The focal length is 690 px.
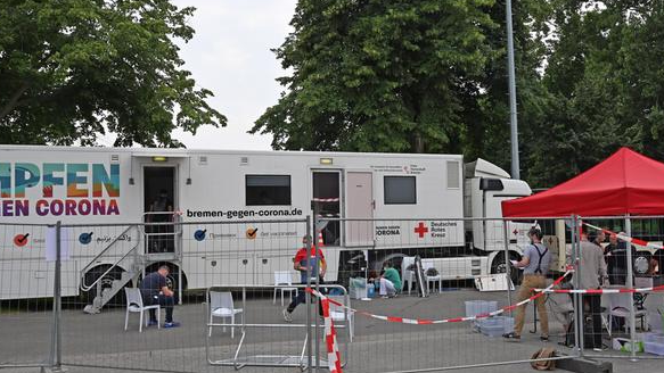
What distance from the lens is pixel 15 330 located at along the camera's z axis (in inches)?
417

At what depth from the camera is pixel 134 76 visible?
717 inches

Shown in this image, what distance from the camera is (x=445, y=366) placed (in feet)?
25.9

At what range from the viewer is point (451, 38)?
20950 mm

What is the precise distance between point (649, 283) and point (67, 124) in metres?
16.4

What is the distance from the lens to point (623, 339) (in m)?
9.05

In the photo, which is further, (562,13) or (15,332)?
(562,13)

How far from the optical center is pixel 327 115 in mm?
22757

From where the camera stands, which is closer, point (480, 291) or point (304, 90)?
point (480, 291)

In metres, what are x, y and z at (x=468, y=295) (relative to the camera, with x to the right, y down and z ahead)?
(2.26, 1.80, 11.43)

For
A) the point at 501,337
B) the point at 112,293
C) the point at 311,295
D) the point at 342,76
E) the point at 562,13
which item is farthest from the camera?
the point at 562,13

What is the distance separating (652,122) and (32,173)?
25.9m

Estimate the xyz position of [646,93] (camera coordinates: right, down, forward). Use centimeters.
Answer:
(1368, -404, 3007)

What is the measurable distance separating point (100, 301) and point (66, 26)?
7028 mm

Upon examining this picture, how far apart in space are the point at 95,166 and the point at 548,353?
9366 millimetres

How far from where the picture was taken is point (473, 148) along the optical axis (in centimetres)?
2788

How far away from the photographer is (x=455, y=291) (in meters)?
11.5

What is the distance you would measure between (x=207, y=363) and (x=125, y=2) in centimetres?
1280

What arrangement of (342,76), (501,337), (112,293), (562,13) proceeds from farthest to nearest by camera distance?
1. (562,13)
2. (342,76)
3. (112,293)
4. (501,337)

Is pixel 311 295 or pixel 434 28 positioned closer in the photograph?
pixel 311 295

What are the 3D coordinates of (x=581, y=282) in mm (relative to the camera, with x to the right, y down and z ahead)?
(3052, 1177, 8456)

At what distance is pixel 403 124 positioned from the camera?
2093 cm

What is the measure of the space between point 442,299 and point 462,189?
6.27 meters
